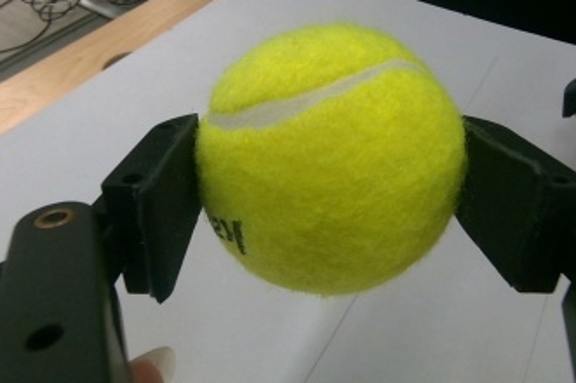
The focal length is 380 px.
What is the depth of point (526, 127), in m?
0.30
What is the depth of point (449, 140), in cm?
9.0
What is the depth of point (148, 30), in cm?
43.6
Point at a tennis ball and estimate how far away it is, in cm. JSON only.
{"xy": [329, 136], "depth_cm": 8.0}
